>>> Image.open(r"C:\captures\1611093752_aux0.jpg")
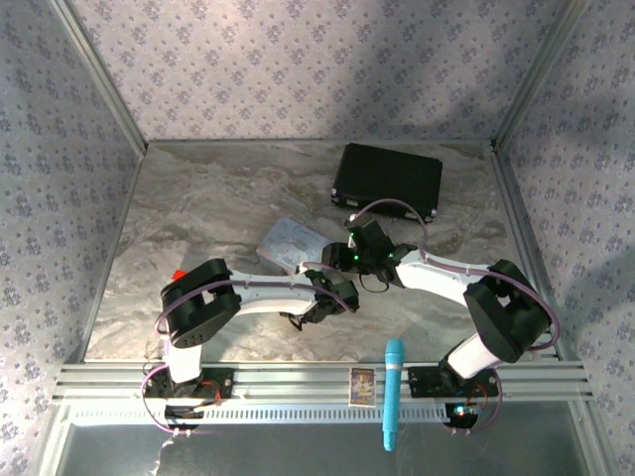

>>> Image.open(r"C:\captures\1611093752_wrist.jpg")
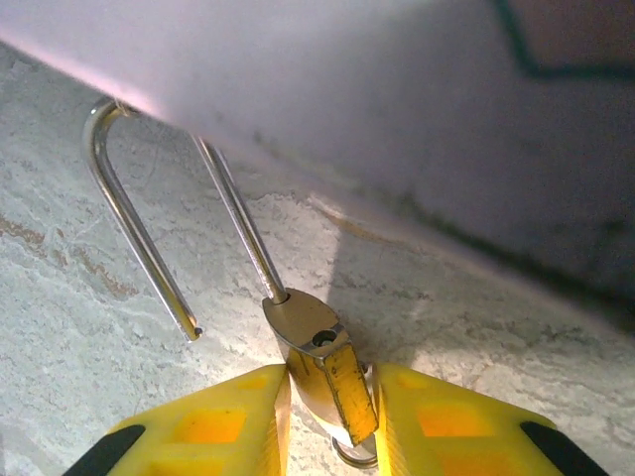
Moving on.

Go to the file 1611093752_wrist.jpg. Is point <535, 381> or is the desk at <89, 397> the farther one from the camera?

The desk at <89, 397> is the more distant one.

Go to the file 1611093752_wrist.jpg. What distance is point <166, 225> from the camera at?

Roughly 12.7 centimeters from the viewpoint.

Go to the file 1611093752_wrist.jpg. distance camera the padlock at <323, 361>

Roughly 8.2 centimeters.

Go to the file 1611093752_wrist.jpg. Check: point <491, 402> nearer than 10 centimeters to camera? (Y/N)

Y.

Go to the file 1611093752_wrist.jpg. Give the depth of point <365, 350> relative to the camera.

The depth is 10.1 centimeters.

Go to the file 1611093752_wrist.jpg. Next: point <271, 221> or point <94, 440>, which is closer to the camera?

Going with point <271, 221>.

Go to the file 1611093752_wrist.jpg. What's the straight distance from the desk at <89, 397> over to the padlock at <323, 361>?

Roughly 12.0 centimeters in a straight line.

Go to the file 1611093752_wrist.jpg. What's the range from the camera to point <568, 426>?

Roughly 8.3 centimeters.

